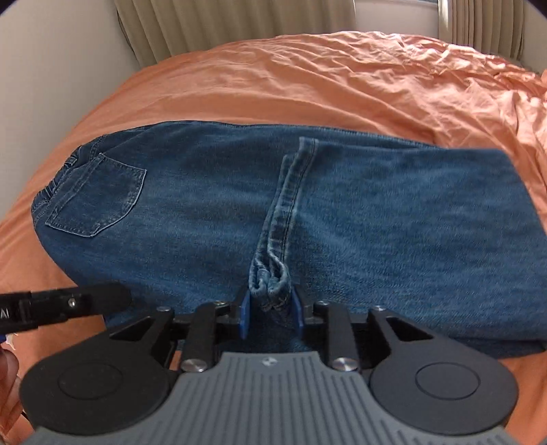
**Question:** Locate a wrinkled sheet with one point. Write "absent" for anything that's not in the picture.
**Answer:** (376, 85)

**Question:** Can you tell how far the jeans @ (410, 239) is from the camera? A rough figure will do. Say it as you would aloud. Write "absent" for anything that's not in the picture.
**Answer:** one hundred sixty-six millimetres

**Question:** How far is the point at (99, 214) from me, looking through this camera? A rough figure will do. Say it as you would aloud.
**Answer:** two hundred forty-four millimetres

